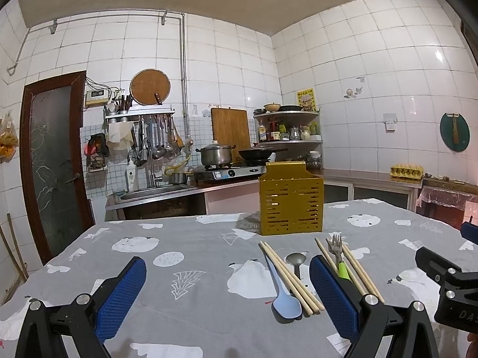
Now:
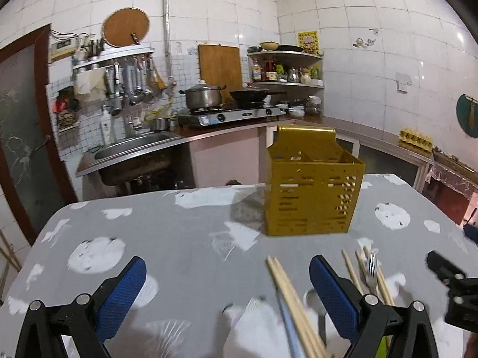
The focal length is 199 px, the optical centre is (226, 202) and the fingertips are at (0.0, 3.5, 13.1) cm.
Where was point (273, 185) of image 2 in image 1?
[261, 198]
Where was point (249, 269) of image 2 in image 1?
[247, 248]
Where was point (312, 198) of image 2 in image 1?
[289, 204]
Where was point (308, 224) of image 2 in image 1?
[289, 224]
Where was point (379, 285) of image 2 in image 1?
[344, 253]
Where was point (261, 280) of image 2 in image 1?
[256, 252]
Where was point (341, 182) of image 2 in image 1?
[308, 191]
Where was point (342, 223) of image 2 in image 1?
[315, 223]
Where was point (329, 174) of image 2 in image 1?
[298, 186]
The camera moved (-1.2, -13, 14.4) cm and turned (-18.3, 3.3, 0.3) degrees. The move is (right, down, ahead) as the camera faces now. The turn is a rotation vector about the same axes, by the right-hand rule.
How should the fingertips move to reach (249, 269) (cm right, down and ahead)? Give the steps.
In image 1: (247, 248)
Lens distortion: small
With the camera's turn undone = (247, 248) rotated by (18.3, -3.3, -0.3) degrees = (235, 183)
Disparity in y = 183 − 269 = -86 px
Pixels from centre = 183 − 202 = -19 px
Depth = (focal length × move down − pixels from centre × move ahead) ÷ disparity = (199 × (-13) − (-19) × 14.4) ÷ (-86) = (-2587 − (-273.6)) ÷ (-86) = -2313.4 ÷ (-86) = 26.9 cm
Right of the camera ≈ 3.2 cm
Down from the camera ≈ 9.4 cm
From the fingertips = (right, down, depth) − fingertips = (3.2, 9.4, 26.9) − (0.0, 3.5, 13.1) = (3.2, 5.9, 13.8) cm
Would closing now pinch that exact spot? no
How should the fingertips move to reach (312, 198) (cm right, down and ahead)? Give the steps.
In image 1: (289, 204)
Lens distortion: small
With the camera's turn undone = (289, 204) rotated by (18.3, -3.3, -0.3) degrees = (279, 139)
Disparity in y = 139 − 198 = -59 px
Pixels from centre = 139 − 202 = -63 px
Depth = (focal length × move down − pixels from centre × move ahead) ÷ disparity = (199 × (-13) − (-63) × 14.4) ÷ (-59) = (-2587 − (-907.2)) ÷ (-59) = -1679.8 ÷ (-59) = 28.5 cm
Right of the camera ≈ 13.2 cm
Down from the camera ≈ -0.7 cm
From the fingertips = (right, down, depth) − fingertips = (13.2, -0.7, 28.5) − (0.0, 3.5, 13.1) = (13.2, -4.2, 15.4) cm
Would closing now pinch that exact spot? no
